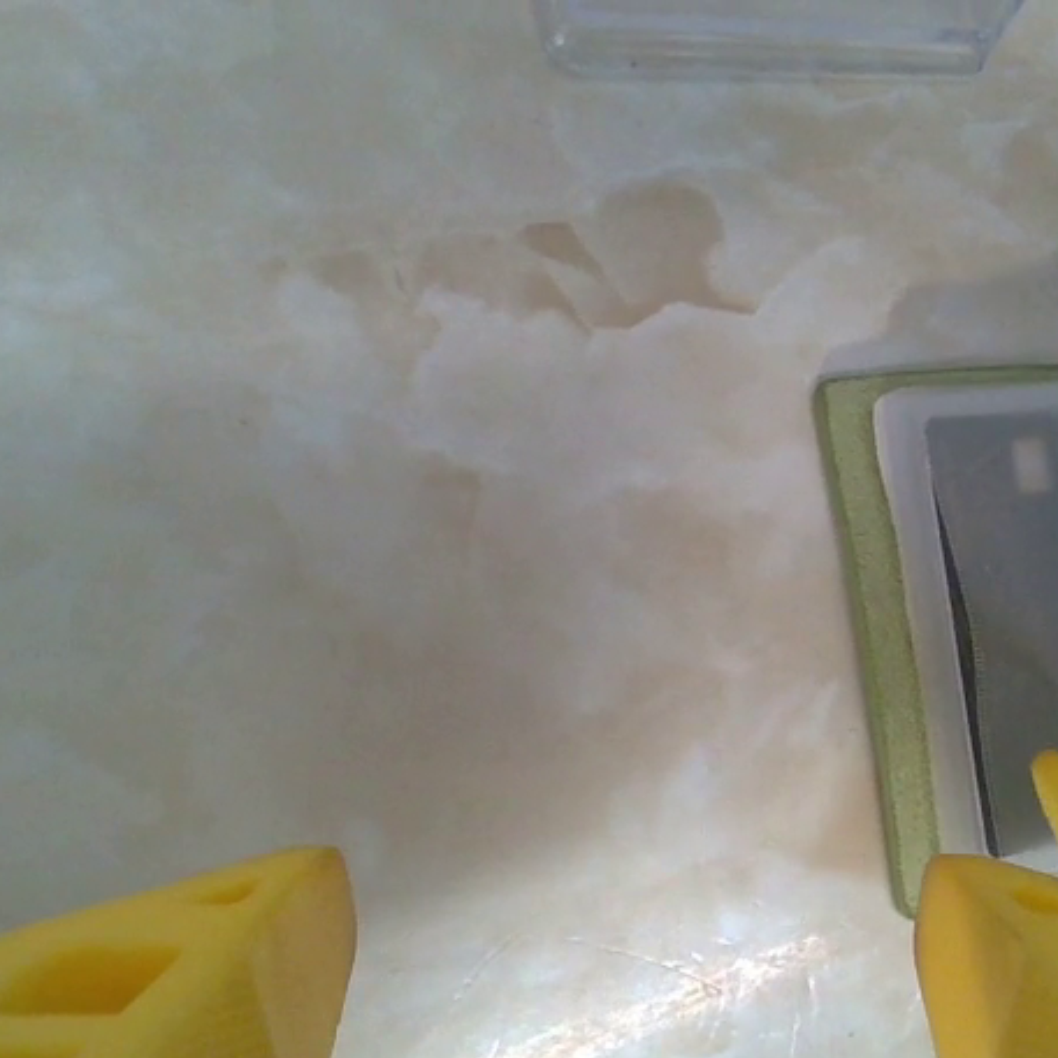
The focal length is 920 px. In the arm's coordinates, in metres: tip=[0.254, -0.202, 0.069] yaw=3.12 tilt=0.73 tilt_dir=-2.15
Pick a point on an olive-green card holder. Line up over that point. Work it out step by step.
Olive-green card holder: pixel (885, 613)
Going straight down, the gripper lands at: (480, 825)
Offset right in the image ≈ 0.079 m
Offset up in the image ≈ 0.037 m
Image right, in the arm's axes = (cos(yaw), sin(yaw)) = (cos(3.12), sin(3.12)) = (-1.000, 0.022)
Image up, in the arm's axes = (-sin(yaw), cos(yaw)) = (-0.022, -1.000)
Move = offset right × image right + offset up × image up = 0.079 × (-1.000, 0.022) + 0.037 × (-0.022, -1.000) = (-0.080, -0.035) m
Target = tip + move = (0.254, -0.202) + (-0.080, -0.035) = (0.174, -0.237) m
Distance to move = √((-0.080)² + (-0.035)²) = 0.087 m
Lined up before moving (within 0.02 m)? 0.087 ≥ 0.02, so no
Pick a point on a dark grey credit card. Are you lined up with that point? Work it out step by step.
Dark grey credit card: pixel (1052, 595)
Going straight down, the gripper lands at: (480, 825)
Offset right in the image ≈ 0.117 m
Offset up in the image ≈ 0.042 m
Image right, in the arm's axes = (cos(yaw), sin(yaw)) = (cos(3.12), sin(3.12)) = (-1.000, 0.022)
Image up, in the arm's axes = (-sin(yaw), cos(yaw)) = (-0.022, -1.000)
Move = offset right × image right + offset up × image up = 0.117 × (-1.000, 0.022) + 0.042 × (-0.022, -1.000) = (-0.118, -0.039) m
Target = tip + move = (0.254, -0.202) + (-0.118, -0.039) = (0.136, -0.241) m
Distance to move = √((-0.118)² + (-0.039)²) = 0.124 m
Lined up (within 0.02 m)? 0.124 ≥ 0.02, so no
